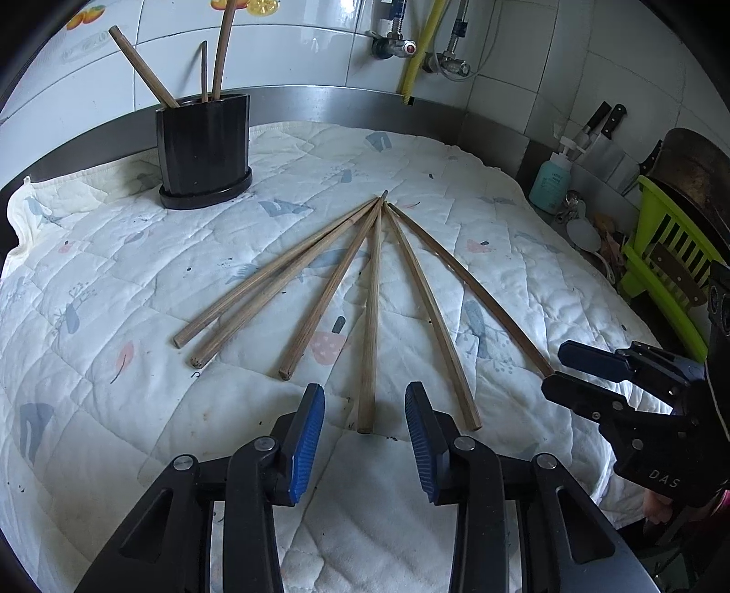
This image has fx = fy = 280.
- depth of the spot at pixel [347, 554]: 8 cm.
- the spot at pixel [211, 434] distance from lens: 11 cm.
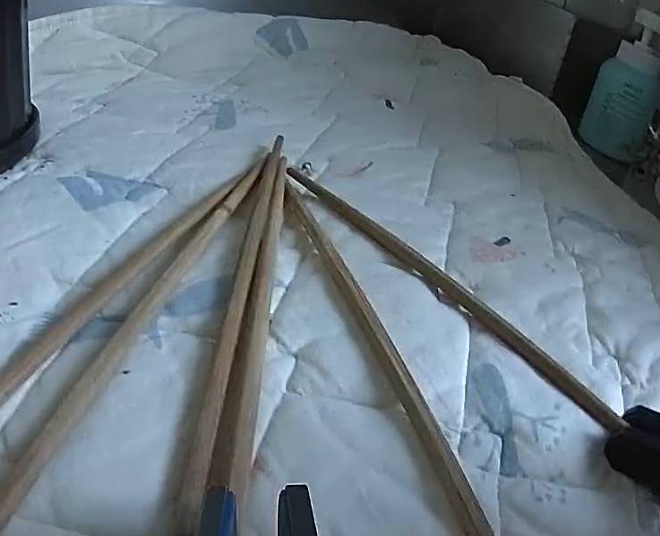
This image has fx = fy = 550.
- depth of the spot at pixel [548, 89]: 55 cm.
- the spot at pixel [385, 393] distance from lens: 18 cm.
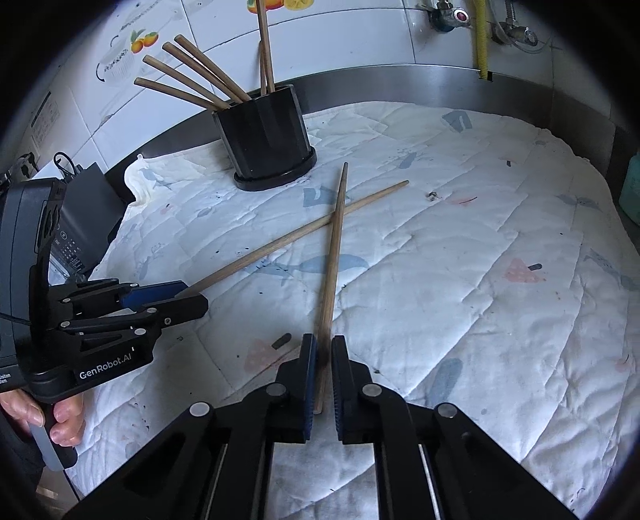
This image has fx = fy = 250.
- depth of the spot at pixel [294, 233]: 20 cm.
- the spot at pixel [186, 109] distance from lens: 31 cm.
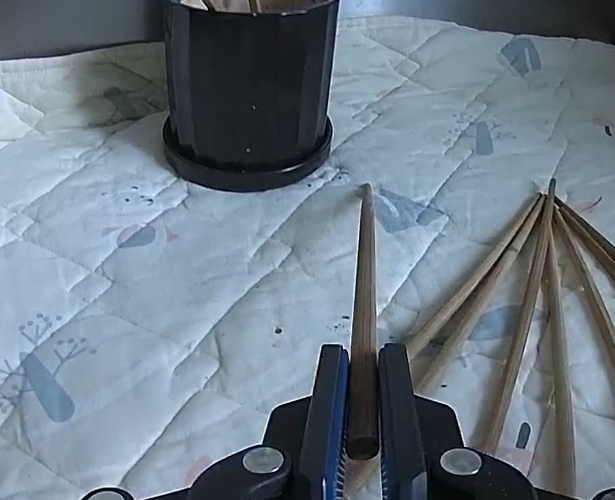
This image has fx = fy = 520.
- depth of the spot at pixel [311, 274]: 26 cm.
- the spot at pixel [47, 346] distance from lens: 22 cm.
